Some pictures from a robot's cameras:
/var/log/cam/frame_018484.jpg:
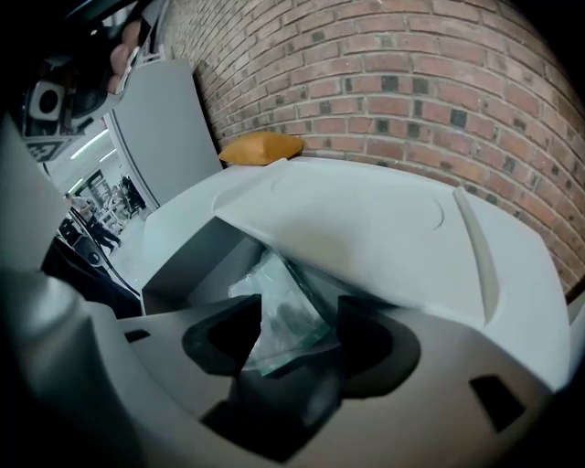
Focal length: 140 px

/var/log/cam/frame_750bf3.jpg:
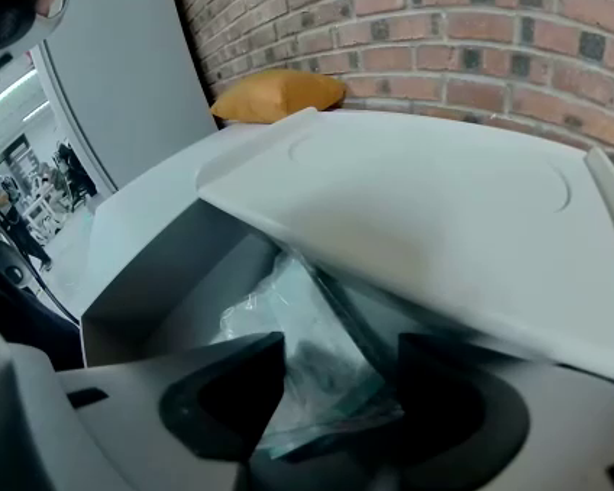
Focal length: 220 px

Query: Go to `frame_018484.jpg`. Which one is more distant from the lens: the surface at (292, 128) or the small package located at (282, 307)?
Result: The surface at (292, 128).
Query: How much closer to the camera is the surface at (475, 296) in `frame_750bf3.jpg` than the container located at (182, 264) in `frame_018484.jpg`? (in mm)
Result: 72 mm.
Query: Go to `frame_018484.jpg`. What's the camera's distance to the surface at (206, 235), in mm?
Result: 144 mm.
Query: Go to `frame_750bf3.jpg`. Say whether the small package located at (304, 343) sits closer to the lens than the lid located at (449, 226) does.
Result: No.
